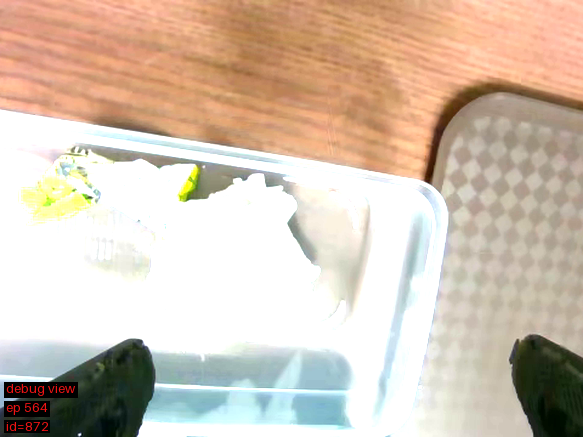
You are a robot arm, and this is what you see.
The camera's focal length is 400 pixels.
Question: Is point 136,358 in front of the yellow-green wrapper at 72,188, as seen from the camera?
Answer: Yes

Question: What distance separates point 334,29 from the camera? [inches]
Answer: About 10.3 inches

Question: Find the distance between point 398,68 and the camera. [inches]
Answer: About 10.6 inches

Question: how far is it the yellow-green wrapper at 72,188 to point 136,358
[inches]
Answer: About 6.2 inches

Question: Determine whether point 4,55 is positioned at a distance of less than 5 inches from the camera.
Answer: No

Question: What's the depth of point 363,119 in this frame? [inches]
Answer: About 10.7 inches

